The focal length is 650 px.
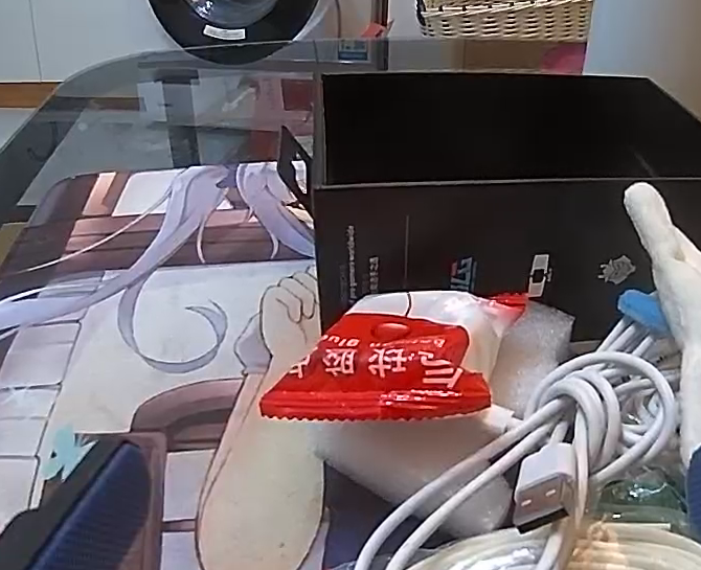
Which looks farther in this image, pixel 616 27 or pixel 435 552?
pixel 616 27

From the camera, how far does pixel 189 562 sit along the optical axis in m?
0.17

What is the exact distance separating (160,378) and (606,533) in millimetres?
167

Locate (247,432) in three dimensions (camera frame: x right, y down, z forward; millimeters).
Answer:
(-36, 51, 217)

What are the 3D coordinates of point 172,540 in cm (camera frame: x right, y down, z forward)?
(-5.6, 7.8, 18.1)

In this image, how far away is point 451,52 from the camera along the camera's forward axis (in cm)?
61.1

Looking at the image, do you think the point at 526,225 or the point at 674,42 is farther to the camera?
the point at 674,42

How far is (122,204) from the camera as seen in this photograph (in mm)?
347

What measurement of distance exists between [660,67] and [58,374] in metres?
0.47

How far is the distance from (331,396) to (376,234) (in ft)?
0.21

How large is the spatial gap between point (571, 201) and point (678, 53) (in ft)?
1.09

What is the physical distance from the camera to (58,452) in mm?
207

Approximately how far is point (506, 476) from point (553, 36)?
0.97 m

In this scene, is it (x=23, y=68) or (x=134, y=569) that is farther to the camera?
(x=23, y=68)

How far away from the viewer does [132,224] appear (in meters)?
0.33

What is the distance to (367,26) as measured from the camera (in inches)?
46.72

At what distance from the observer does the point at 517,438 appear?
169 mm

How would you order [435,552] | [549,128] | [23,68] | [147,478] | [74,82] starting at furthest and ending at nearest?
1. [23,68]
2. [74,82]
3. [549,128]
4. [435,552]
5. [147,478]

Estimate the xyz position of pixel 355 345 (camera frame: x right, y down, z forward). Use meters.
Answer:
(0.001, 0.017, 0.178)

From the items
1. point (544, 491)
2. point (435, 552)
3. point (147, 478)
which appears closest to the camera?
point (147, 478)

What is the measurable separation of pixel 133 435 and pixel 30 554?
0.15 meters

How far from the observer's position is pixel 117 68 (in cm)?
59.4

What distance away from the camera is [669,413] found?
15.2 cm
